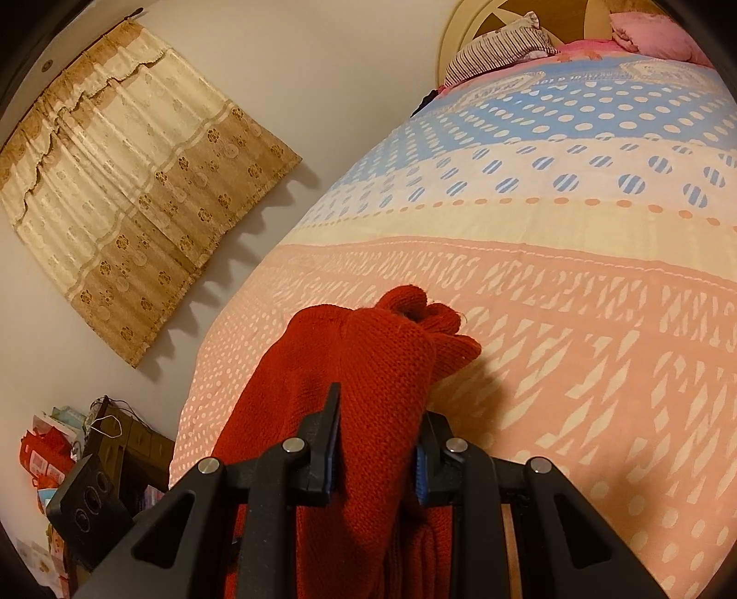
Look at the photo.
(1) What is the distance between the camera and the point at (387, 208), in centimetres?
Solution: 42.2 centimetres or so.
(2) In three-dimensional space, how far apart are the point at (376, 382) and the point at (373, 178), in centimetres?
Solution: 61.1 centimetres
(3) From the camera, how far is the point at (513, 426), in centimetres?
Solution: Its depth is about 13.5 centimetres.
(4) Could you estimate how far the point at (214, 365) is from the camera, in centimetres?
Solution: 50.9 centimetres or so.
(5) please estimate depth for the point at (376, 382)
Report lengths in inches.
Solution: It's about 3.4 inches away.
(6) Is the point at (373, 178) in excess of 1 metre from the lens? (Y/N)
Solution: N
